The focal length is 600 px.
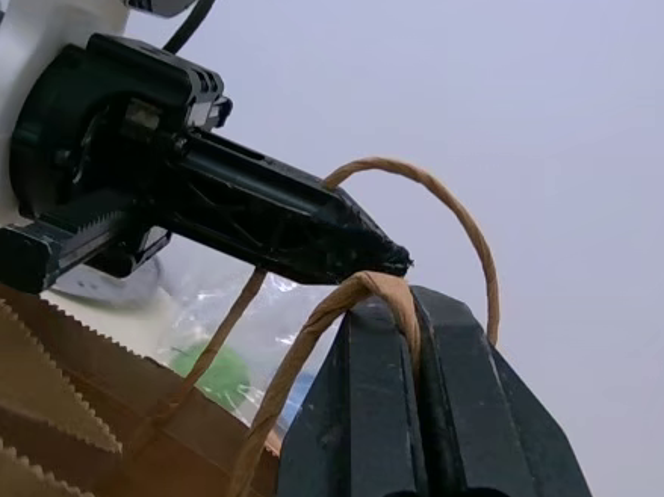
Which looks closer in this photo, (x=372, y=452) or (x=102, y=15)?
(x=372, y=452)

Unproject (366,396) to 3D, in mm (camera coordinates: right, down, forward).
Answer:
(4, 16, 65)

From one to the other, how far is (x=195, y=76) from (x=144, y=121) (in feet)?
0.061

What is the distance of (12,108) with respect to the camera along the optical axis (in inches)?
5.67

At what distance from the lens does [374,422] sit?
62 mm

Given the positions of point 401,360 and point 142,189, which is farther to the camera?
point 142,189

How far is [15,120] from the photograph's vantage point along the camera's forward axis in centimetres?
14.6

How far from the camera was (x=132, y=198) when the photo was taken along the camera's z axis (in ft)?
0.500

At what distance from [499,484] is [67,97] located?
13.3 cm

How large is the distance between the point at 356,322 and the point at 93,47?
0.372 ft

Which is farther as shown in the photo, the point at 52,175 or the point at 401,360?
the point at 52,175

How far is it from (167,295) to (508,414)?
0.681 metres

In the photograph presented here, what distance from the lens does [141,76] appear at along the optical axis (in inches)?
5.86

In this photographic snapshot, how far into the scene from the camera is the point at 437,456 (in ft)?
0.209

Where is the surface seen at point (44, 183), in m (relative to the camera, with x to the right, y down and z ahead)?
(-0.072, -0.016, 0.149)

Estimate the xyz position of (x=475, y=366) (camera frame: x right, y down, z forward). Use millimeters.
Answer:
(17, 14, 70)

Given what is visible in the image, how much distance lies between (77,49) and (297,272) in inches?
3.14

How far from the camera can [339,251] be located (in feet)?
0.500

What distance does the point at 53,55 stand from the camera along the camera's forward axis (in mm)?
149

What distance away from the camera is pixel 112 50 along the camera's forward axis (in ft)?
0.490

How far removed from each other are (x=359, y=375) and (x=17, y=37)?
128mm
